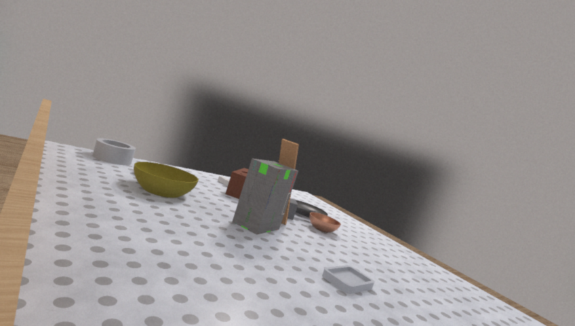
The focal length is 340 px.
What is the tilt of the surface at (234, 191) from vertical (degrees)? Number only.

0

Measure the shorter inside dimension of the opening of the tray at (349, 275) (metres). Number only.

0.05

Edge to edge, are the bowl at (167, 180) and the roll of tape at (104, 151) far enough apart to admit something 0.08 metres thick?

Yes.

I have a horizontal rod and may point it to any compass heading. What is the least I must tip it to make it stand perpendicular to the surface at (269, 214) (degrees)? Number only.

0

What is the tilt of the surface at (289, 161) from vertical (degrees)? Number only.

20

